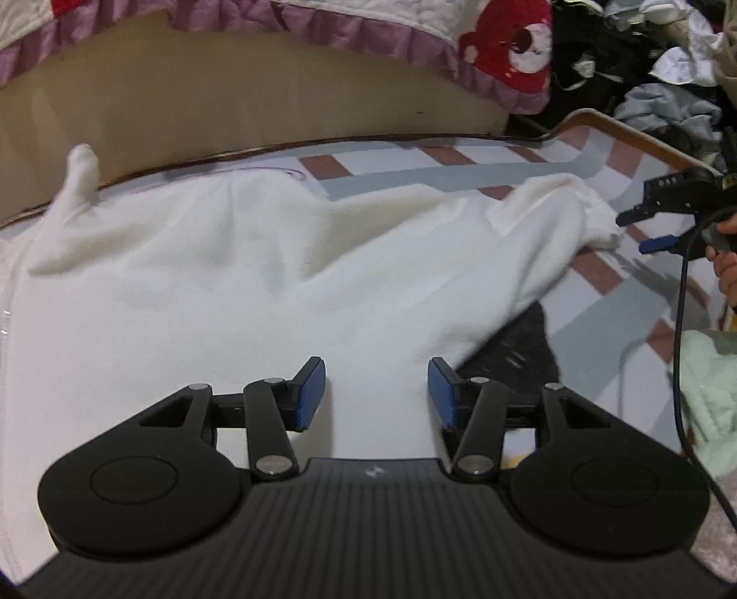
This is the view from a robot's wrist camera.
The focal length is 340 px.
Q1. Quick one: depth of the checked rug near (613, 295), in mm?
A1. Somewhere near 248 mm.

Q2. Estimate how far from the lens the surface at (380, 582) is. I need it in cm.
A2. The surface at (380, 582) sits about 3.5 cm away.

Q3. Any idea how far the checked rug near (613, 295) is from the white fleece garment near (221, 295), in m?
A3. That's roughly 0.306 m.

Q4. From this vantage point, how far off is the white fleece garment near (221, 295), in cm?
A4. Looks like 19.4 cm.

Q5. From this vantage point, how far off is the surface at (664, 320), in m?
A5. That's 0.237 m.

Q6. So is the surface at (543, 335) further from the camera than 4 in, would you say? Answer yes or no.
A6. yes

